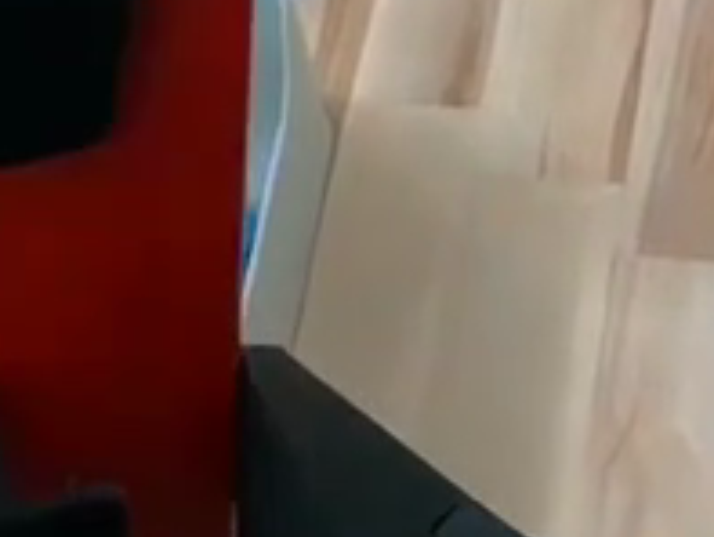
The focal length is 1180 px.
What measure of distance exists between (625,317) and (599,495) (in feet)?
0.168

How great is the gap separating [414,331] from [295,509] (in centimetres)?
28.5

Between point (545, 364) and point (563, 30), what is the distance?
0.112 metres

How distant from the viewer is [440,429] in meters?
0.354

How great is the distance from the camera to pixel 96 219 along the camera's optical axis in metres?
0.089

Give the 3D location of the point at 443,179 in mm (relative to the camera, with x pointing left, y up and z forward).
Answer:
(-26, 29, 385)

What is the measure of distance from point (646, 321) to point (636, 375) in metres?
0.016

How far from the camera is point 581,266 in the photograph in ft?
1.192

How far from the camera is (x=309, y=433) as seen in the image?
0.088 metres

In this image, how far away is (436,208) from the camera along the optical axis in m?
0.382

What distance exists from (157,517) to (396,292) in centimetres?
27.5

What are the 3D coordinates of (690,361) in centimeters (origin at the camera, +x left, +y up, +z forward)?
(-8.8, -2.5, 34.6)

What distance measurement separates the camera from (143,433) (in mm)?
98

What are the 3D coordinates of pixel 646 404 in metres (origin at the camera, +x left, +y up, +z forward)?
(-0.076, -0.036, 0.344)

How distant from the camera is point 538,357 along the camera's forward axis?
1.168ft

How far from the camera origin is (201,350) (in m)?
0.096

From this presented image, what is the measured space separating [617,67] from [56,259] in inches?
12.60

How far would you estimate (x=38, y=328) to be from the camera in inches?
3.59
